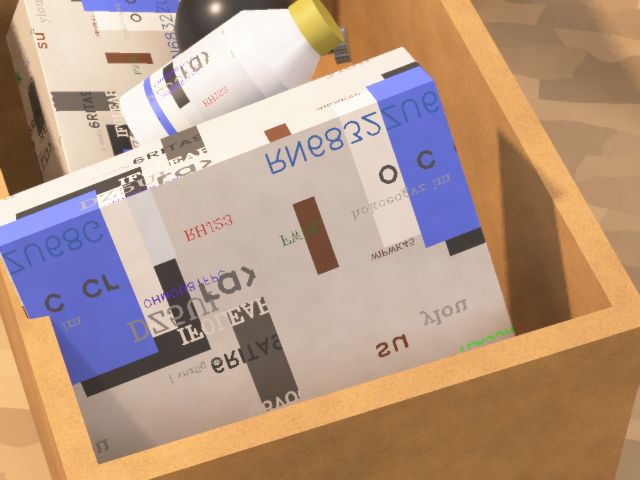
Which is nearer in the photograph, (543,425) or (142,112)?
(543,425)

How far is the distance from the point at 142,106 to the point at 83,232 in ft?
0.465

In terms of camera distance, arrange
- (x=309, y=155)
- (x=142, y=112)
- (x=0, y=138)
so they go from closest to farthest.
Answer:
(x=309, y=155), (x=142, y=112), (x=0, y=138)

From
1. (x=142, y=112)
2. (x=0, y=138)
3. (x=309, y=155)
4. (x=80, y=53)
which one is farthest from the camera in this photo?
(x=0, y=138)

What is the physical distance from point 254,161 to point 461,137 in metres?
0.184

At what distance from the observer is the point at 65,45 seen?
3.178ft

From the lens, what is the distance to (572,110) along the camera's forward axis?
3.567ft

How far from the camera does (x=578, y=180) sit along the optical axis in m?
1.055

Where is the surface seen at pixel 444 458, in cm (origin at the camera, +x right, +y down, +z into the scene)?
(5.6, 9.8, 81.7)

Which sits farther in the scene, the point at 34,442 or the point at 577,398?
the point at 34,442

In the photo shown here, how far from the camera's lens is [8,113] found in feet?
3.551

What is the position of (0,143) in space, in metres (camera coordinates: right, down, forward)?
(-0.188, -0.057, 1.068)

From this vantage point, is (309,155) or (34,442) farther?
(34,442)

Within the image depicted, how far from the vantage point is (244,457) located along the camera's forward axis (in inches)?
29.69

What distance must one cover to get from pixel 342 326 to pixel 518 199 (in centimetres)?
11.8

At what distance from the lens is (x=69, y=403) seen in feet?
2.503

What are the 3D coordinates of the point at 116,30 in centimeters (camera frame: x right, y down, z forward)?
(-11.1, -11.4, 98.8)

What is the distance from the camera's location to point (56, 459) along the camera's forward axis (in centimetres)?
79.5

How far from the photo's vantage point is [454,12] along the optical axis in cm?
90.1

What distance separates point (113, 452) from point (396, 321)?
14.1 cm

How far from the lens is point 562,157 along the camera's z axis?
1.065m

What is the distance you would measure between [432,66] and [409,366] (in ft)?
0.626

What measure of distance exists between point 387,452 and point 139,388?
0.114 m
